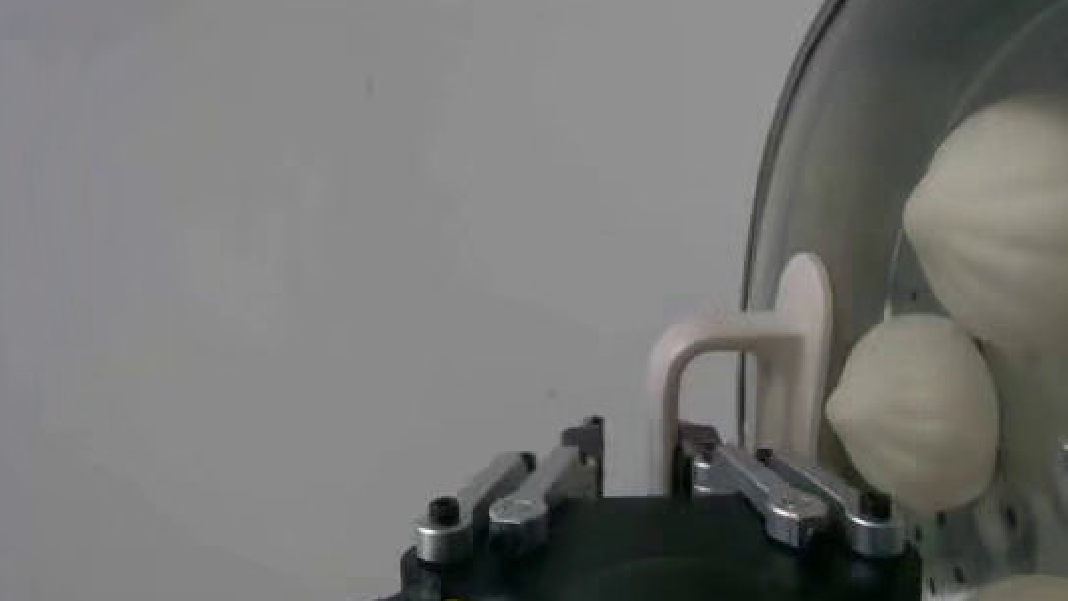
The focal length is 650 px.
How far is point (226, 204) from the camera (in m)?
0.491
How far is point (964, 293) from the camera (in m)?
0.204
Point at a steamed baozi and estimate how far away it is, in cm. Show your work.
Pixel: (912, 410)
Edge pixels: (870, 330), (970, 498)
Size in pixels = √((970 − 870)² + (498 − 330)²) = 196 px
True size ≈ 7.3 cm
Distance from the camera = focal length × true size / size in pixels = 650 × 7.3 / 196 = 24.2 cm
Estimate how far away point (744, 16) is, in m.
0.469
